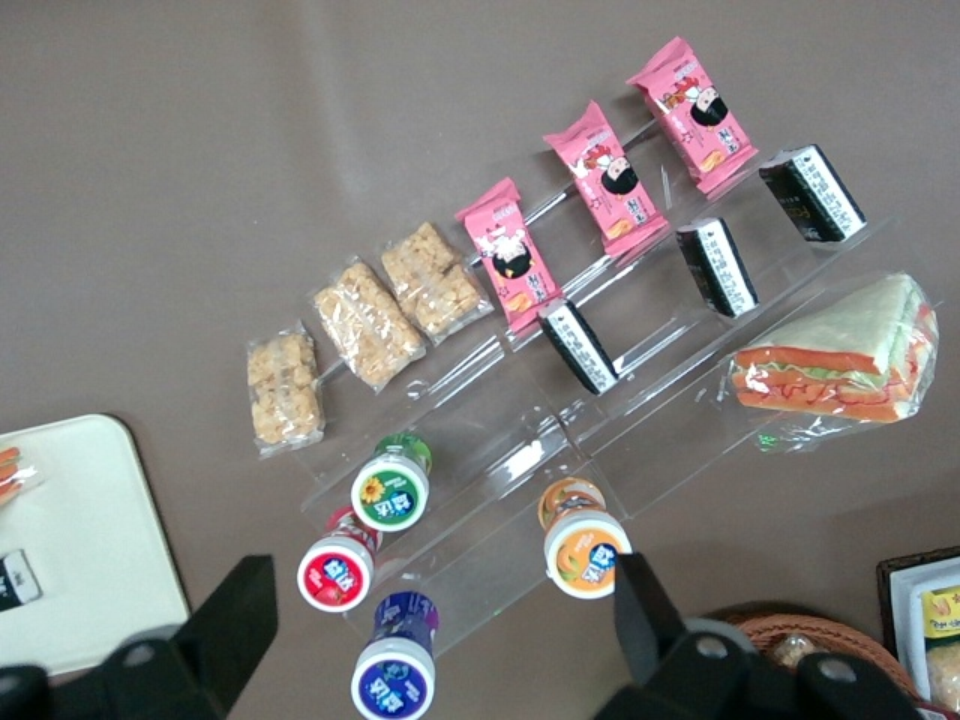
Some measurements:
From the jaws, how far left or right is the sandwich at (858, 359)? 9.0in to the right
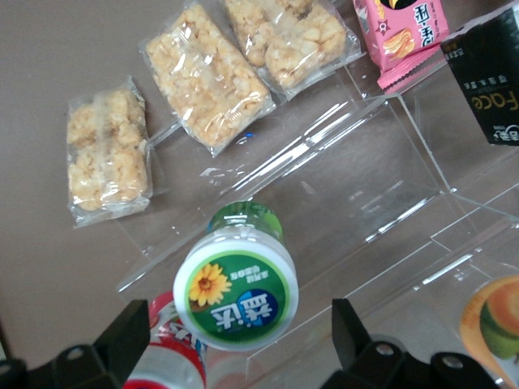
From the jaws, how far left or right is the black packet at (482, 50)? 4.8in to the right
